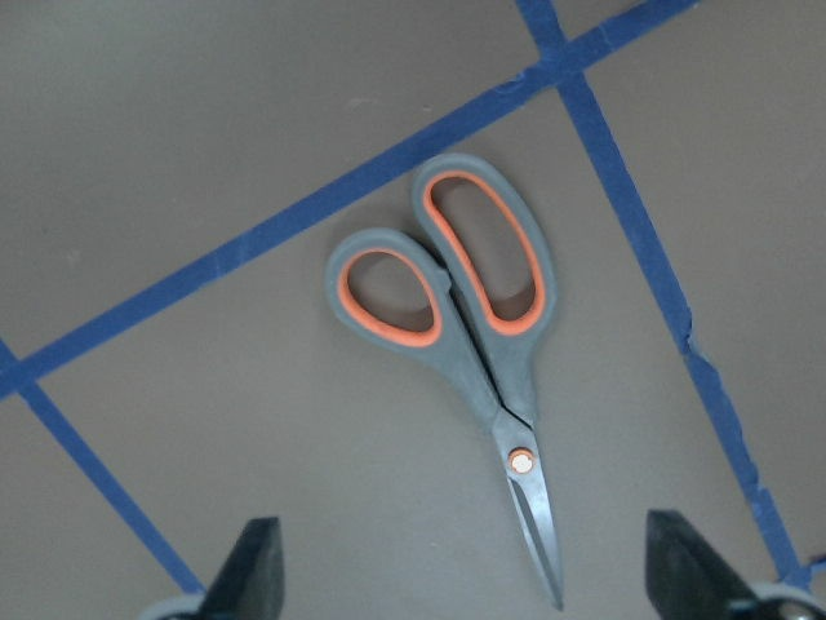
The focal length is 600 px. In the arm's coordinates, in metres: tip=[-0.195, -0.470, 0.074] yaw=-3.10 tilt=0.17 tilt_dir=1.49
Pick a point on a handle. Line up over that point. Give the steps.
Handle: at (509, 341)
Spot straight below the gripper: (450, 401)
Error right in the image ≈ 0.021 m
Error up in the image ≈ 0.029 m
Image right, in the arm's axes = (cos(yaw), sin(yaw)) = (cos(-3.10), sin(-3.10)) = (-0.999, -0.042)
Image up, in the arm's axes = (-sin(yaw), cos(yaw)) = (0.042, -0.999)
Move = error right × image right + error up × image up = 0.021 × (-0.999, -0.042) + 0.029 × (0.042, -0.999) = (-0.020, -0.030) m
Goal = tip + move = (-0.195, -0.470) + (-0.020, -0.030) = (-0.215, -0.500) m
Length of the move = √((-0.020)² + (-0.030)²) = 0.036 m
Lined up before moving (within 0.02 m)? 0.036 ≥ 0.02, so no
